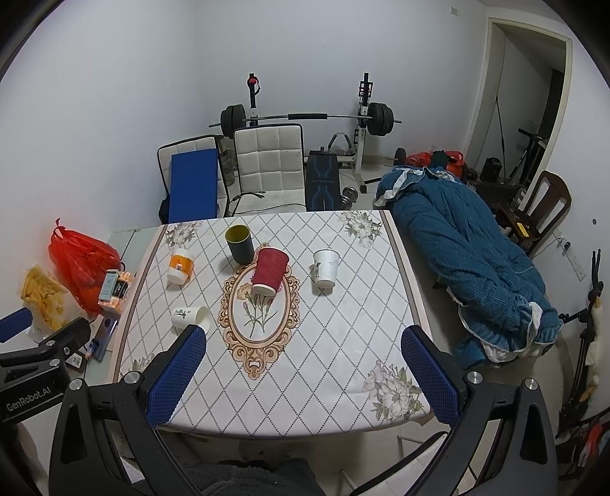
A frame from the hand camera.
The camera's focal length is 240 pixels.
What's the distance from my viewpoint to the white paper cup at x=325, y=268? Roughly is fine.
0.59 m

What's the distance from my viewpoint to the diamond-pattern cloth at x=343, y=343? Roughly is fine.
0.52 m

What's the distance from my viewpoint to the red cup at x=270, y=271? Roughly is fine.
0.58 m

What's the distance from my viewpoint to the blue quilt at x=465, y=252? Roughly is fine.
1.09 m

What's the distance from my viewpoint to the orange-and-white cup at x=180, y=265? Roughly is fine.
0.60 m

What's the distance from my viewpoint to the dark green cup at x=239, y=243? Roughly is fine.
0.60 m

